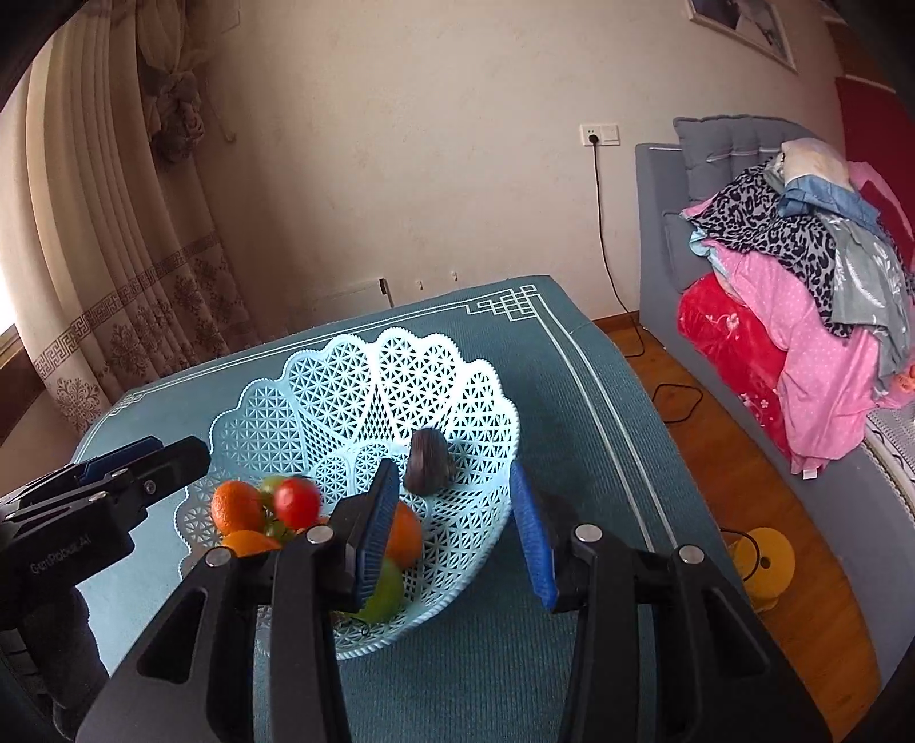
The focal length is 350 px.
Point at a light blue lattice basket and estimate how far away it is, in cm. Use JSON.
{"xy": [344, 406], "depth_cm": 25.9}
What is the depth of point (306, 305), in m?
1.358
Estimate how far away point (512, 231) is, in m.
1.295
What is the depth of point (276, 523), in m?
0.176
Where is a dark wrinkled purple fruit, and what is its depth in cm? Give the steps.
Position in the image: (430, 465)
Edge pixels: (425, 495), (438, 430)
Size in pixels = √((438 − 425)² + (495 − 430)²) = 66 px
True size ≈ 3.9 cm
Depth = focal length × true size / size in pixels = 350 × 3.9 / 66 = 20.7 cm
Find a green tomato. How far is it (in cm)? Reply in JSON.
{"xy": [386, 602], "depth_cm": 12.2}
